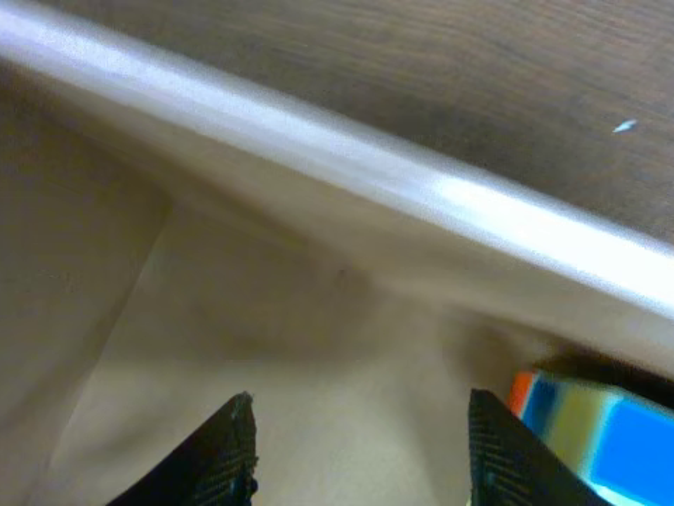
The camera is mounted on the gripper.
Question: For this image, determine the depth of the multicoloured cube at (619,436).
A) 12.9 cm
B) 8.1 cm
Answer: B

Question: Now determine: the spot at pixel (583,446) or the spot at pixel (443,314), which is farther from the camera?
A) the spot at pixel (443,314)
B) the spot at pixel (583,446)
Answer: A

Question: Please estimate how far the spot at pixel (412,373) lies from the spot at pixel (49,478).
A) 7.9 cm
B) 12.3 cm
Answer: B

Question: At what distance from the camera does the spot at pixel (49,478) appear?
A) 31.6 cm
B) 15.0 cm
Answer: B

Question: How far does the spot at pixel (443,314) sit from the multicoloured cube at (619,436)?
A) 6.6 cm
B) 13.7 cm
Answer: A

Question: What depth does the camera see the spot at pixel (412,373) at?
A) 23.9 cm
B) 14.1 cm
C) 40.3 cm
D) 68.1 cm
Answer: B

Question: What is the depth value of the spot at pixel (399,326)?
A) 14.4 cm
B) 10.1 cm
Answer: A

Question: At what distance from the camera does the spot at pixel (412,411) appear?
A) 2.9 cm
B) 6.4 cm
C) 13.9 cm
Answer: C

